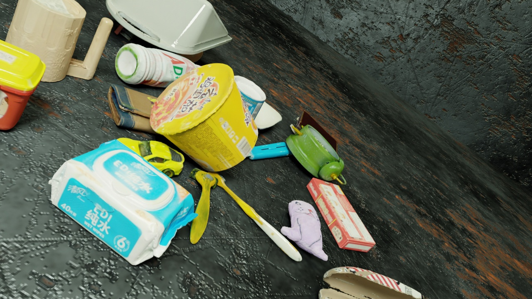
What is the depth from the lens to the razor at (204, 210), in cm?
50.8
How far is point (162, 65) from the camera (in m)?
0.687
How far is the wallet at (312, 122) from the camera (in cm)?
90.9
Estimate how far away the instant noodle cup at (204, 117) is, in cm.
56.4
